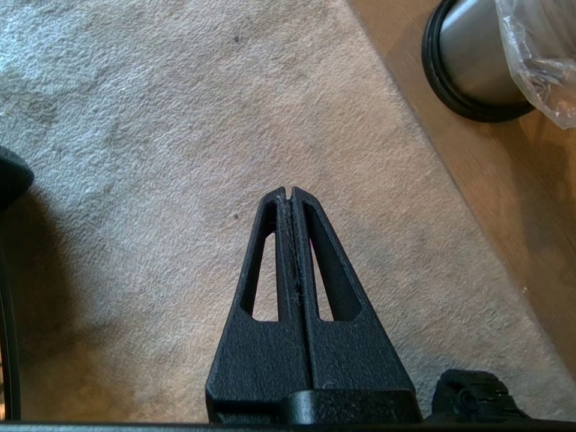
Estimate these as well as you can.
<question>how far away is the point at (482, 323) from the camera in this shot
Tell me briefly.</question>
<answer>Close to 0.678 m.</answer>
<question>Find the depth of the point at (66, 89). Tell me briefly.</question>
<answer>I'd estimate 0.604 m.</answer>
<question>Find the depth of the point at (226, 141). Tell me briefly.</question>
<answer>That's 0.631 m.</answer>
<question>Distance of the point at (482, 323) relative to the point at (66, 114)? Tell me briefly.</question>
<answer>Just about 0.763 m.</answer>
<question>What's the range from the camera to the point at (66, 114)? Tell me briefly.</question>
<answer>0.603 m.</answer>
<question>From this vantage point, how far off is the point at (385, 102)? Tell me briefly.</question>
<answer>Close to 0.660 m.</answer>
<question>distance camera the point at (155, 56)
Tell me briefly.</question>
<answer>Close to 0.619 m.</answer>
